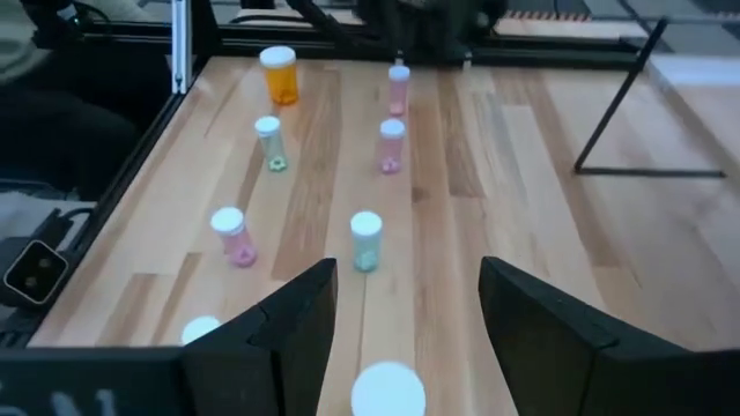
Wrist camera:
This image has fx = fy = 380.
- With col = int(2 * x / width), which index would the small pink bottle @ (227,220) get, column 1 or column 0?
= column 0
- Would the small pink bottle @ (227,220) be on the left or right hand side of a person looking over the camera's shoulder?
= left
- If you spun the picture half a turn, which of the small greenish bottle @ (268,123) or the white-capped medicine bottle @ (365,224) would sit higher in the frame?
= the white-capped medicine bottle
